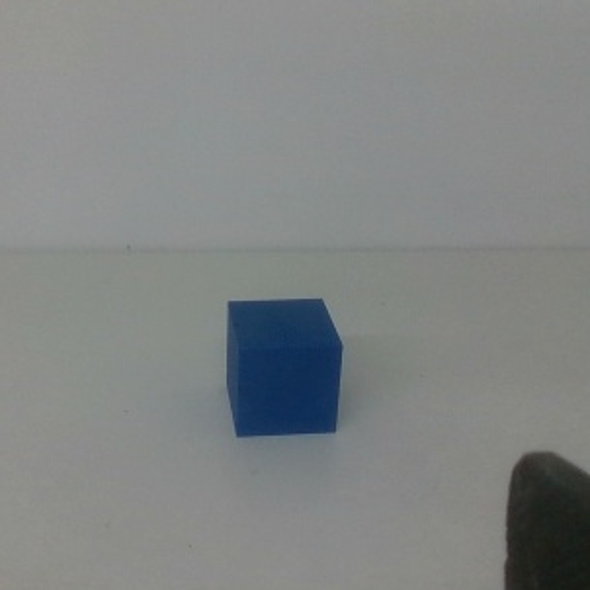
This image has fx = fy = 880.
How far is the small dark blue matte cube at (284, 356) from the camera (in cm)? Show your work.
Physical size ≈ 6.6 cm
Opposite edges: (284, 301), (284, 432)
Apparent size = 432 - 301 = 131 px
Depth = focal length · physical size / apparent size = 880 · 6.6 / 131 = 44.3 cm
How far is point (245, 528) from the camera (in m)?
0.378
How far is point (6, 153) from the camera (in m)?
0.618
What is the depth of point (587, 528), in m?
0.095
